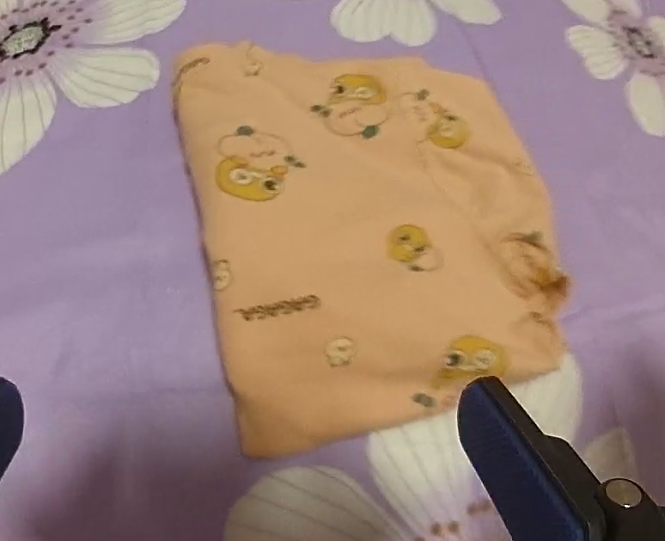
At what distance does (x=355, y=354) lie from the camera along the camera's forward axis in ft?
0.768

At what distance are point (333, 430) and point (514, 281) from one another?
4.83 inches

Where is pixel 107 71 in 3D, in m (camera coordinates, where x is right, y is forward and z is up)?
(-0.151, 0.323, 0.136)

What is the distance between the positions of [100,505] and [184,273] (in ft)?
0.409

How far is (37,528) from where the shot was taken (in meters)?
0.193

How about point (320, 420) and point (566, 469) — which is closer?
point (566, 469)

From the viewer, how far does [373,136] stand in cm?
30.0

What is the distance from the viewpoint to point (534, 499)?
0.275ft

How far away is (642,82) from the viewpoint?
0.440 metres

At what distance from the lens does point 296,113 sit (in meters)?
0.297

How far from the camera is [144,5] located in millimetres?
361

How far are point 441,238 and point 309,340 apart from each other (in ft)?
0.303

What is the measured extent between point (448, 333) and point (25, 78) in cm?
31.7

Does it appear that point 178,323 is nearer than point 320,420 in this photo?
No

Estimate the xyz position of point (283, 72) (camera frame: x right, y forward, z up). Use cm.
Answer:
(-2.8, 31.0, 12.1)

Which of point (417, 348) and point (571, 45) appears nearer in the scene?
point (417, 348)

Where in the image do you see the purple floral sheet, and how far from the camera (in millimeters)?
(76, 242), 263 millimeters

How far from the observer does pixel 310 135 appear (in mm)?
291
